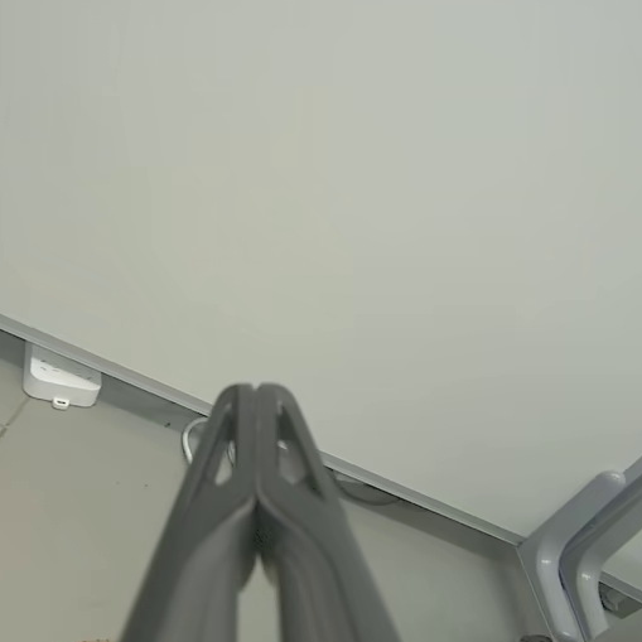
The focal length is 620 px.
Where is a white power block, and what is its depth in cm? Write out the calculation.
Location: (62, 382)
Edges: (26, 368), (96, 397)
Size in pixels = √((96 - 26)² + (397 - 368)²) = 76 px
Real size ≈ 9.3 cm
Depth = focal length · real size / size in pixels = 620 · 9.3 / 76 = 75.9 cm
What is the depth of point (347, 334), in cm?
73.4
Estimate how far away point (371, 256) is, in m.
0.678
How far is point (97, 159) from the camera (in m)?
0.636
